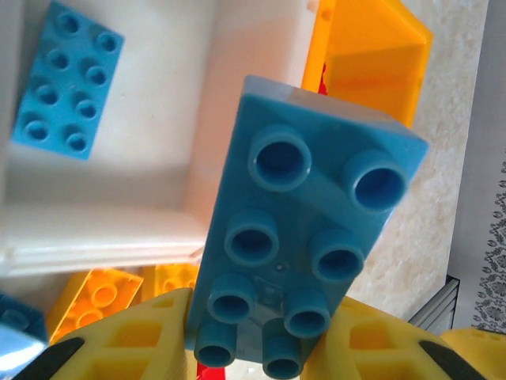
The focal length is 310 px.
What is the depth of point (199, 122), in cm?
20.3
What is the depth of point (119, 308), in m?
0.18
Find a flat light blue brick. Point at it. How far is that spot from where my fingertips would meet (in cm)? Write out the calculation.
Where the fingertips would meet: pixel (250, 306), depth ≈ 9.4 cm
Flat light blue brick: pixel (68, 79), depth ≈ 13.8 cm
Forward = object depth - fingertip depth = 13.8 - 9.4 = 4.4 cm
Right of the fingertips ≈ -8.1 cm
Down from the fingertips ≈ -8.5 cm
Straight-line distance = sqrt(forward^2 + right^2 + down^2) = sqrt(4.4^2 + (-8.1)^2 + (-8.5)^2) = 12.5 cm
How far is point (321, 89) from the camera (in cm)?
22.8
